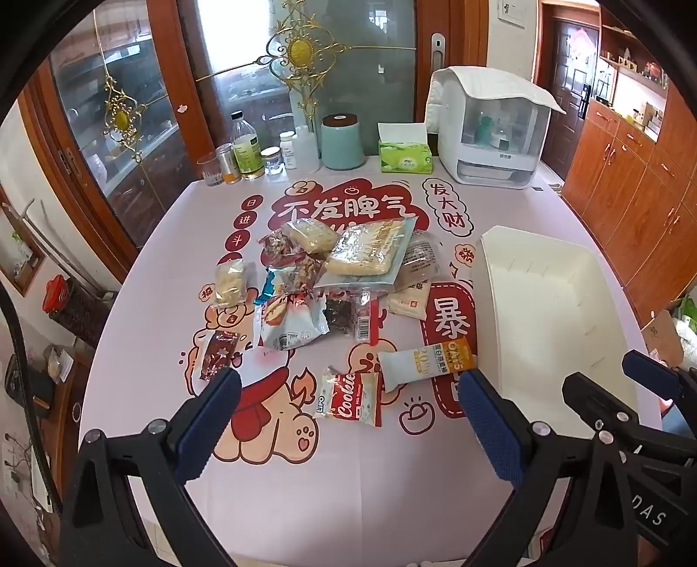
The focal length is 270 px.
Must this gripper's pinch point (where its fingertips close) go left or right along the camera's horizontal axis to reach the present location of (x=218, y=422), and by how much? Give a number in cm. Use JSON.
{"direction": "left", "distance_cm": 4.7}

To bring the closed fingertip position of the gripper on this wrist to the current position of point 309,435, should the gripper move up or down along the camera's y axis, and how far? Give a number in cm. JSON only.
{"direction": "down", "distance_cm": 13.1}

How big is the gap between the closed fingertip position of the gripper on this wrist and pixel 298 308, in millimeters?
210

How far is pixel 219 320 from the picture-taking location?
0.39 meters

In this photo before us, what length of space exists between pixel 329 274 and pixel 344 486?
0.28 metres

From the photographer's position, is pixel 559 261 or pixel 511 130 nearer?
pixel 559 261

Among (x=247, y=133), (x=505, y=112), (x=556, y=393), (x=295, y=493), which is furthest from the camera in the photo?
(x=247, y=133)

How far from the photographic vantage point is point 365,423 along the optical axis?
0.959ft

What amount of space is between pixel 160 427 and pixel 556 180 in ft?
10.27

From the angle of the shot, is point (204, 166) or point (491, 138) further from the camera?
point (204, 166)

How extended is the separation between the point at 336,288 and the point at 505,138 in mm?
521

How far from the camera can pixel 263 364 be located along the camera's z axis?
34.5 centimetres

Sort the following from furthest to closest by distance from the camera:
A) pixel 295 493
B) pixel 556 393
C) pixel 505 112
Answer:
pixel 505 112 → pixel 556 393 → pixel 295 493

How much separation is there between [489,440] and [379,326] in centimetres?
29.6

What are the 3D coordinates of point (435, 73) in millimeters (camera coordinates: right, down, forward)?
(205, -514, 437)

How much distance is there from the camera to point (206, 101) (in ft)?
1.72

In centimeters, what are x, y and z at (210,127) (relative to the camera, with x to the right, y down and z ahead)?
(-39.5, -48.9, 59.0)

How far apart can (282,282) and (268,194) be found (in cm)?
31.2

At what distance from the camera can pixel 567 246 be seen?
0.34 meters

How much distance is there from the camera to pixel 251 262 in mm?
459

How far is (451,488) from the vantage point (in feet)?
0.76

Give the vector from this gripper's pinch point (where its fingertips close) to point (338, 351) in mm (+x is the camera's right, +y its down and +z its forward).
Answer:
(-11, 38, 220)

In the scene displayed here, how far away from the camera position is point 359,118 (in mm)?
622

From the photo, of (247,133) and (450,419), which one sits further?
(247,133)

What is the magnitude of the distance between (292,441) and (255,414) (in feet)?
0.19

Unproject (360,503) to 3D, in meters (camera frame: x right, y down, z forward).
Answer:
(0.015, 0.233, 0.235)

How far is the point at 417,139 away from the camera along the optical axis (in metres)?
0.57
